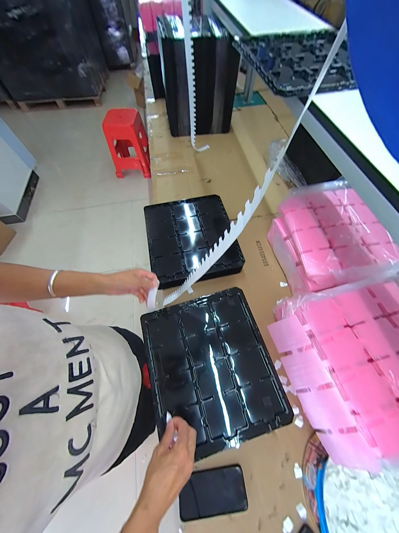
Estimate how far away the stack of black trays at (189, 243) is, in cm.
76.2
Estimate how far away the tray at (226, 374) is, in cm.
51.8
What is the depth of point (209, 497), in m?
0.449
